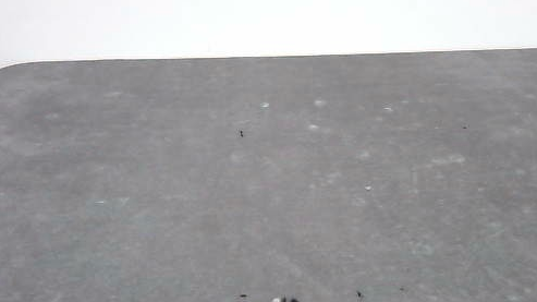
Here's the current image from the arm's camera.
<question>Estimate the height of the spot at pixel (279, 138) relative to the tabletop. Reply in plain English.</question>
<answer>Its height is 0.0 cm.</answer>
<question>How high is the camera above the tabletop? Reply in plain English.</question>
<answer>It's 21.7 cm up.</answer>
